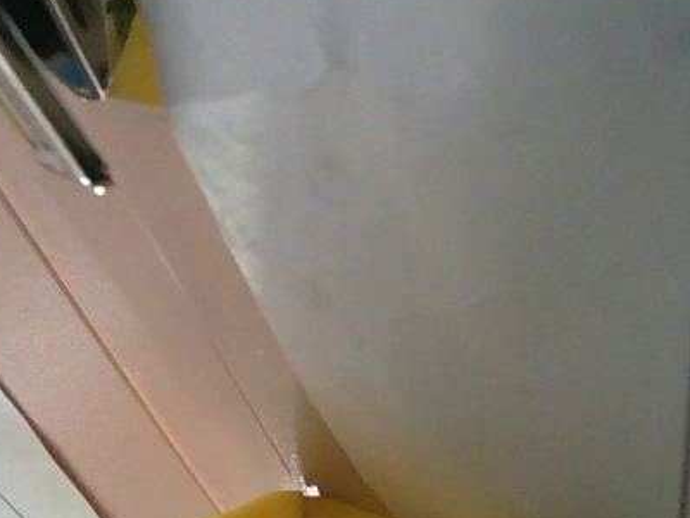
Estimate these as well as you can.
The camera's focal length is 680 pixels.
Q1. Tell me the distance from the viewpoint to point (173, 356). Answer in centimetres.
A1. 8.6cm

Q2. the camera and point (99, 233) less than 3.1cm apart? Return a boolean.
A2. false

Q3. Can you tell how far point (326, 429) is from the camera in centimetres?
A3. 8.0cm

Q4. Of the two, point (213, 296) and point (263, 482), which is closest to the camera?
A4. point (213, 296)

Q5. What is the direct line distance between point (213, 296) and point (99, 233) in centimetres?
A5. 1.5cm

